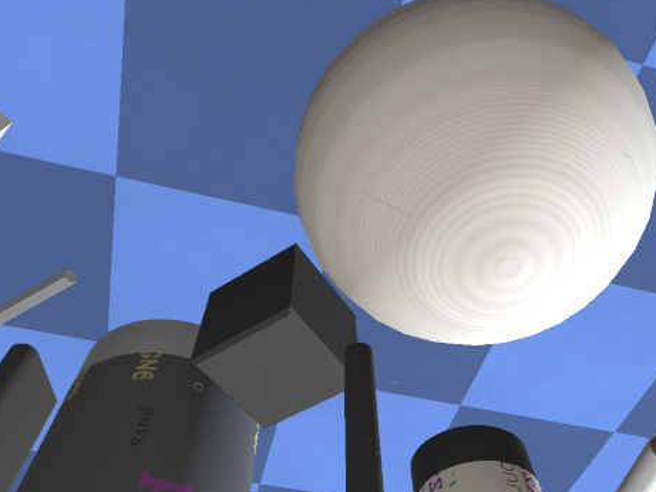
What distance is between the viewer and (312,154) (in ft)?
0.31

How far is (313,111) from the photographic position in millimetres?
98

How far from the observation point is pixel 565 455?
0.21 metres

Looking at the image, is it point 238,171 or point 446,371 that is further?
point 446,371

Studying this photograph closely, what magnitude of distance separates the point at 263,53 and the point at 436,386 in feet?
0.39

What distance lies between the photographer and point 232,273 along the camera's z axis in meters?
0.16

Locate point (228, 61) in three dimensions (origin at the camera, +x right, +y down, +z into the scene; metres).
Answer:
(-0.023, -0.043, 0.132)

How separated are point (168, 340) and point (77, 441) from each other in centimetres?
3.8

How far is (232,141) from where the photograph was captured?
0.468 feet

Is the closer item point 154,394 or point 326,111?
point 326,111

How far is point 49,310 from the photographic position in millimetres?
171

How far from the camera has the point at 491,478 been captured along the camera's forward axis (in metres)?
0.18

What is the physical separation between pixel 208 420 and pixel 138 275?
1.85 inches

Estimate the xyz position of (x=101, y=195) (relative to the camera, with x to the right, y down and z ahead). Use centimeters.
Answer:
(-6.0, -1.3, 15.1)

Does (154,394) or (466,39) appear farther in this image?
(154,394)

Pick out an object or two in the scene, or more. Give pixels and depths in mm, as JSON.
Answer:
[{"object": "ball", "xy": [475, 165], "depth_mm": 78}, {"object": "block", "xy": [276, 337], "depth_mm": 136}, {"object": "marker", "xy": [646, 477], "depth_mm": 200}]

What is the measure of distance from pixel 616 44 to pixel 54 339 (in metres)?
0.18

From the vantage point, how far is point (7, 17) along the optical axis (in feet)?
0.42
